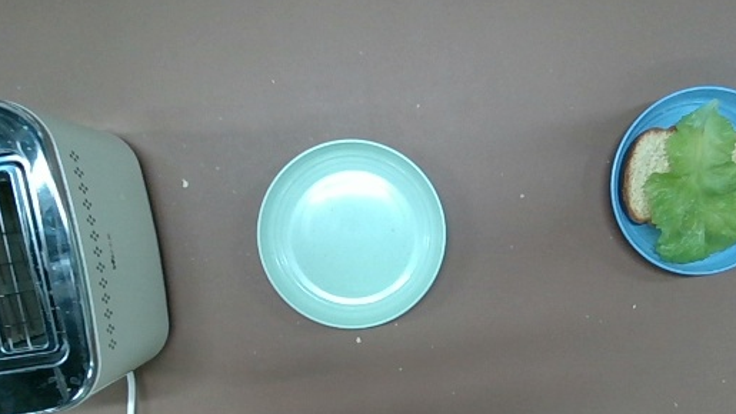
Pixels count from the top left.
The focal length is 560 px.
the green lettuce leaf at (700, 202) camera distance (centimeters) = 57.8
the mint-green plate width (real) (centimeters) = 19.9
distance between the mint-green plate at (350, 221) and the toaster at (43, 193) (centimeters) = 28.8
